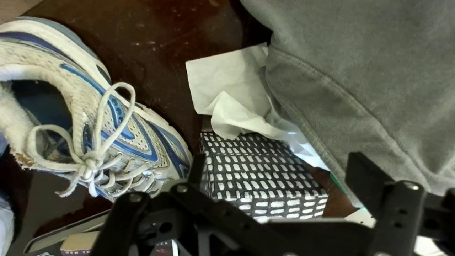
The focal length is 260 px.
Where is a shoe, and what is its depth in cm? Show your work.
Location: (123, 154)
Opposite edges: (31, 168), (110, 82)
Size in pixels = sqrt((110 - 31)**2 + (168 - 82)**2) = 117 px
True size ~ 10.4 cm
Depth = focal length * true size / size in pixels = 260 * 10.4 / 117 = 23.1 cm
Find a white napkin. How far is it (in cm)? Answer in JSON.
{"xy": [229, 96], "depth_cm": 30.7}
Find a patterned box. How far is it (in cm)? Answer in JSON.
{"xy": [256, 177], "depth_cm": 25.2}
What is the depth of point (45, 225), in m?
0.359
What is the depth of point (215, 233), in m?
0.088
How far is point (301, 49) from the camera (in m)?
0.237
